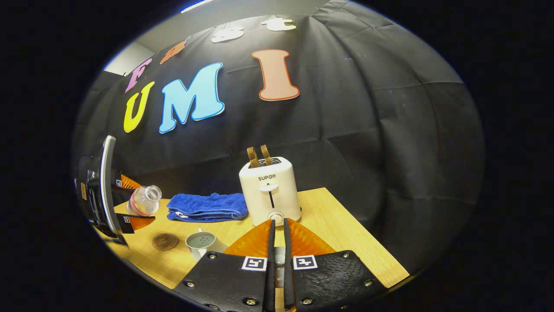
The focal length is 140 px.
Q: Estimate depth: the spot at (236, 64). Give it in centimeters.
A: 45.3 centimeters
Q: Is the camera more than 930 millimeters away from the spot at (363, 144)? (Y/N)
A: N
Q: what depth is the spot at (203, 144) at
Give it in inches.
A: 19.1 inches
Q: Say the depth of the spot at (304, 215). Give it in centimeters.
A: 33.7 centimeters
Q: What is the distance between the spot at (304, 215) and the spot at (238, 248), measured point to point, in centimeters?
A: 29.2 centimeters
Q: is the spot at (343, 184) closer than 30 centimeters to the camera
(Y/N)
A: N
